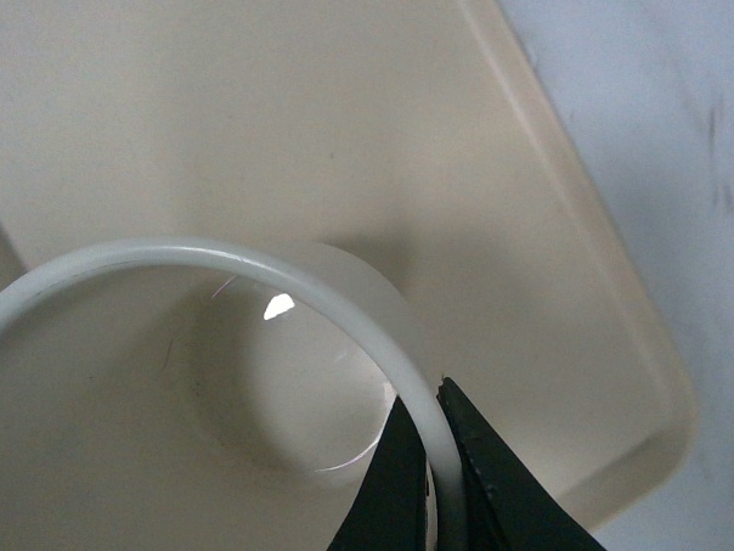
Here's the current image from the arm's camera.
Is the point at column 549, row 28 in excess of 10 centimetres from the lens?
yes
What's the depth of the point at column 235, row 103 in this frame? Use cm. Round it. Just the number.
18
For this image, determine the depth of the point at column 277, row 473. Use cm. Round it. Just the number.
16
